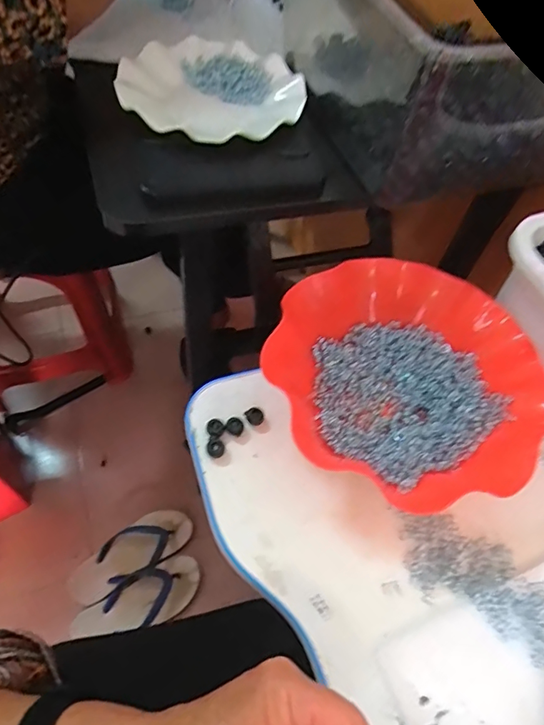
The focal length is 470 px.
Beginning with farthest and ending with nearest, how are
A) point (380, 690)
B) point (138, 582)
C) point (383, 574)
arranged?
point (138, 582), point (383, 574), point (380, 690)

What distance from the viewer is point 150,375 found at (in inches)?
45.52

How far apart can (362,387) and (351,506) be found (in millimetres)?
108

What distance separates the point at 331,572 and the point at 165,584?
0.651 meters

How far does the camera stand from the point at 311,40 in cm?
51.7

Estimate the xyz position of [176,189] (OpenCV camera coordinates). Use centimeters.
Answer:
(-7.9, -14.3, 39.1)

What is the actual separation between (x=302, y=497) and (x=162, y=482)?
718mm

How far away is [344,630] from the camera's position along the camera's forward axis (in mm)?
329

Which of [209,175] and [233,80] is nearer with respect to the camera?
[209,175]

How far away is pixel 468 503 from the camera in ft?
1.262

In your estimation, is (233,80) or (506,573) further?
(233,80)

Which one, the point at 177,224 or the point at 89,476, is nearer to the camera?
the point at 177,224

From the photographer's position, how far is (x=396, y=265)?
0.453m

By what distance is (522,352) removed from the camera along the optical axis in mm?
406

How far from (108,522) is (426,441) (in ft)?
2.635

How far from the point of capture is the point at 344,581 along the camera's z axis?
1.140ft

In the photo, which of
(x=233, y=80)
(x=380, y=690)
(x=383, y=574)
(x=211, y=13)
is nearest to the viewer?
(x=380, y=690)

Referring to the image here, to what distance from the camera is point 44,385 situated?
3.505ft

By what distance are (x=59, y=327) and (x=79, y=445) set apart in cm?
35.7

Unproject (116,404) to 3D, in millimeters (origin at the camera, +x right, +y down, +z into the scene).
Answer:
(-365, 99, 1115)

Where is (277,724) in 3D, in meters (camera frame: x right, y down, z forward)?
(0.003, 0.180, 0.236)

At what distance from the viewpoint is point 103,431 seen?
3.536 feet

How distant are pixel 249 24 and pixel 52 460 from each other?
92.0cm
